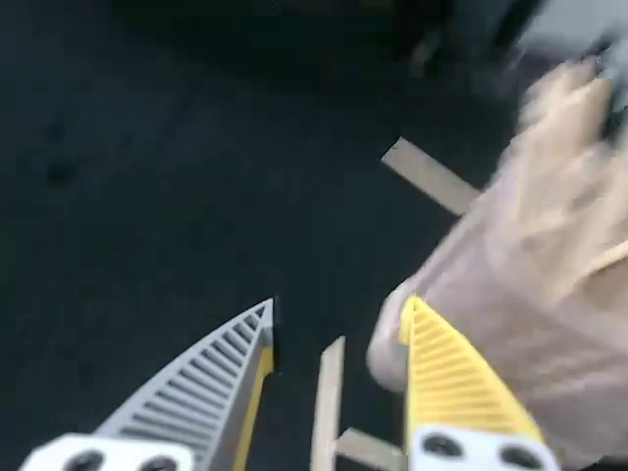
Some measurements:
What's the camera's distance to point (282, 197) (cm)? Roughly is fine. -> 32 centimeters
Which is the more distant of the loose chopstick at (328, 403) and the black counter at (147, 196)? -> the black counter
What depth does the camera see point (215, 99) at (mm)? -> 351 millimeters
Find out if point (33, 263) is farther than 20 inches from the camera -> no
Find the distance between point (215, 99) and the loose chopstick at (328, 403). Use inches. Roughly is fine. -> 9 inches
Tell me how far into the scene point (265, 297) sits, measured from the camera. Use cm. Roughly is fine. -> 28 centimeters
